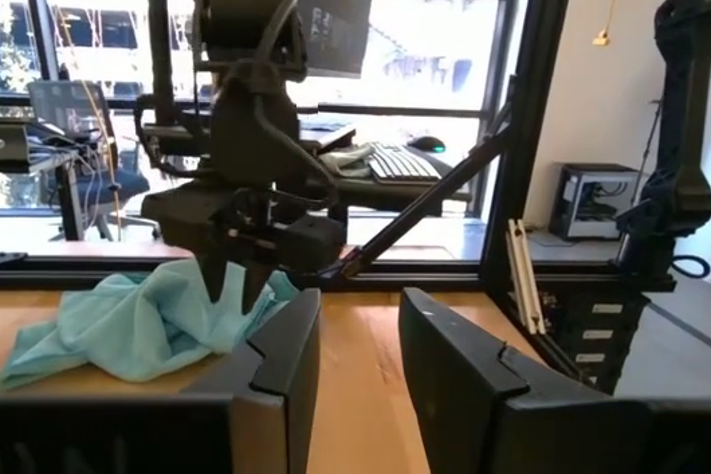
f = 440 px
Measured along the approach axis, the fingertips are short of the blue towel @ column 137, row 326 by 27.7 cm.
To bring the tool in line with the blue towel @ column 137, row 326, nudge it left.
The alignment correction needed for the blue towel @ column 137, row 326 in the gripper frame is 19.5 cm left and 17.6 cm down.
